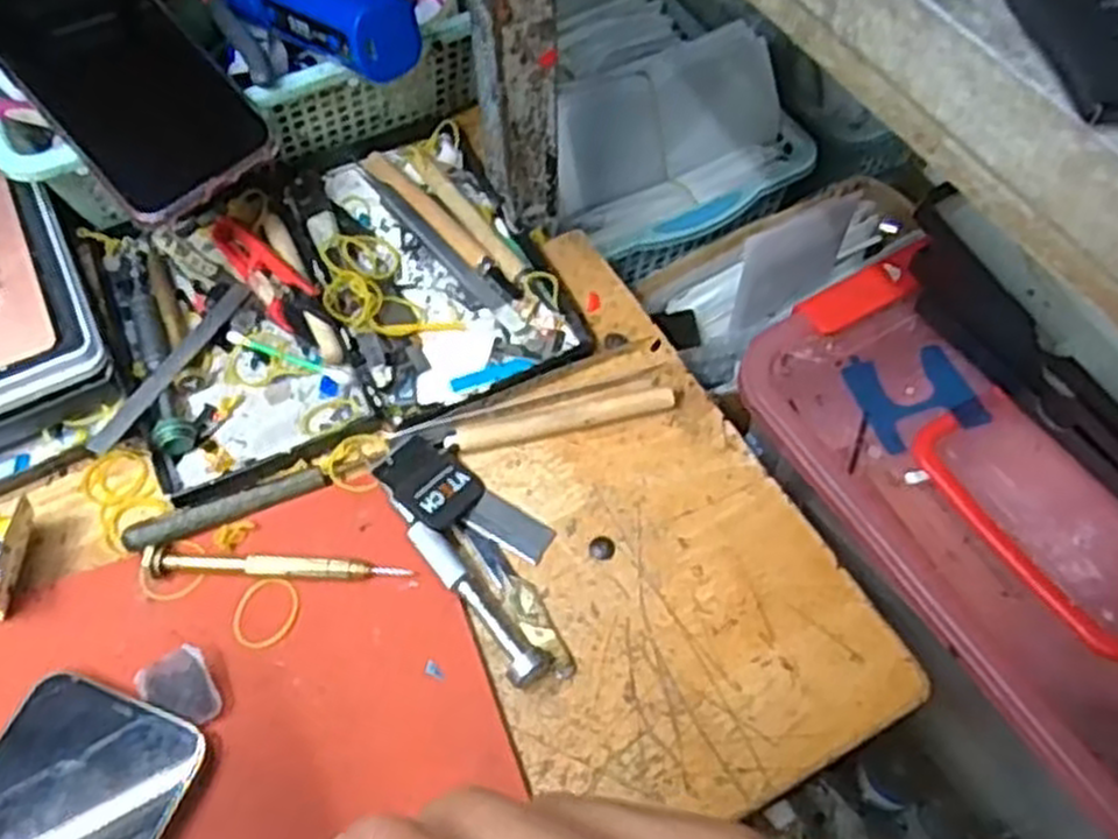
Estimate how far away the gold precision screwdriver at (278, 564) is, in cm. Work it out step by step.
Edges: (141, 560), (411, 575)
True size across the view ≈ 11.4 cm
Size in the image = √((411 - 141)² + (575 - 560)²) = 270 px
Focal length ≈ 930 px
Distance = focal length × true size / size in the image = 930 × 11.4 / 270 = 39.3 cm
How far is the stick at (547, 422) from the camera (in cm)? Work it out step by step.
Edges: (449, 444), (676, 394)
True size across the view ≈ 10.8 cm
Size in the image = √((676 - 449)² + (444 - 394)²) = 232 px
Distance = focal length × true size / size in the image = 930 × 10.8 / 232 = 43.3 cm
